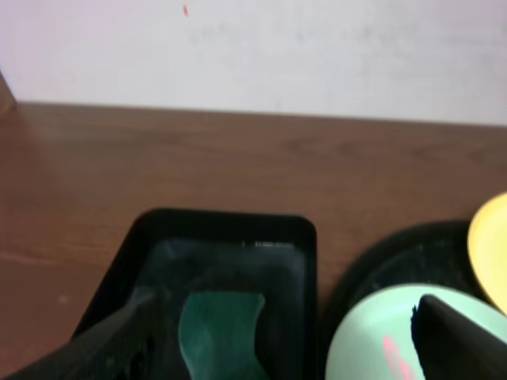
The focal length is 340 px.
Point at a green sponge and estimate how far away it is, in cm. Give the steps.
Location: (220, 312)
Edges: (179, 335), (254, 335)
Apparent size = 254 - 179 = 75 px
Actual size ≈ 6.0 cm
Distance from the camera = focal length · actual size / apparent size = 340 · 6.0 / 75 = 27.2 cm
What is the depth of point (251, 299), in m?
0.295
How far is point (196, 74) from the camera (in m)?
0.566
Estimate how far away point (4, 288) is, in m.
0.331
